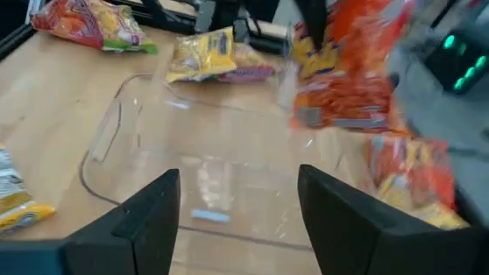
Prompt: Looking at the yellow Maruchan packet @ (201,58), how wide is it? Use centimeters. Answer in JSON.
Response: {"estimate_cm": 10.8}

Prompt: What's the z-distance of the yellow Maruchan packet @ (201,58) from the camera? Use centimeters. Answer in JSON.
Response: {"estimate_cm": 47.6}

